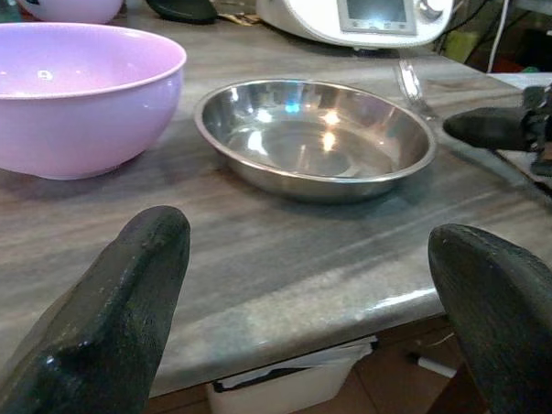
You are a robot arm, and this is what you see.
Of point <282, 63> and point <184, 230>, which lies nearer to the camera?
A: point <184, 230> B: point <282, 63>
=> A
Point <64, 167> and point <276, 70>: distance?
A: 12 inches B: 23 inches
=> A
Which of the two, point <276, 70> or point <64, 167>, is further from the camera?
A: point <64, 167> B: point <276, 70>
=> B
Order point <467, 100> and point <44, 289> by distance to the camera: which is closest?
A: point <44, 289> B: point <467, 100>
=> A
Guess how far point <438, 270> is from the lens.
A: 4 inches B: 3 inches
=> A
